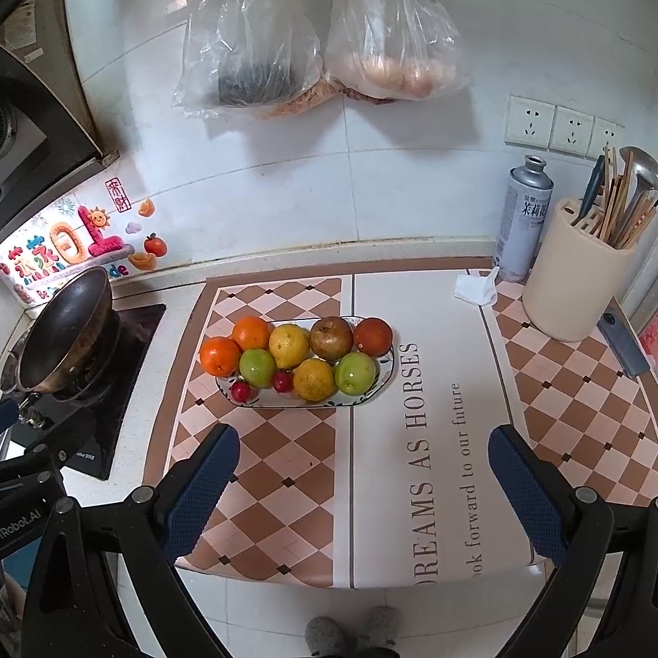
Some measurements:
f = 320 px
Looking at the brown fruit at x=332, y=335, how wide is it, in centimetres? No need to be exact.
My estimate is 6 cm.
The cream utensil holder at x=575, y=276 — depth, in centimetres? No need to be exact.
I'd estimate 38 cm.
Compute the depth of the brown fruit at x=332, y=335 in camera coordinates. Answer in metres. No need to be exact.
Roughly 0.45 m from the viewpoint.
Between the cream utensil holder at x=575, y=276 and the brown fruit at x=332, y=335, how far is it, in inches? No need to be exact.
Around 15 in, point to point.
